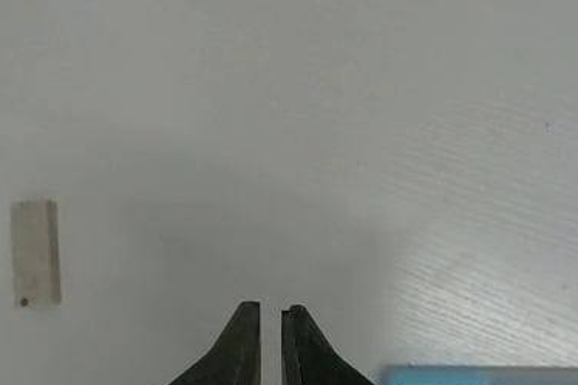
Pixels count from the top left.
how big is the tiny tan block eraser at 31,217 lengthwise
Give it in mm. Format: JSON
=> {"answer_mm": 55}
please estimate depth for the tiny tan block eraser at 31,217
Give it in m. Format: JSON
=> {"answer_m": 0.318}
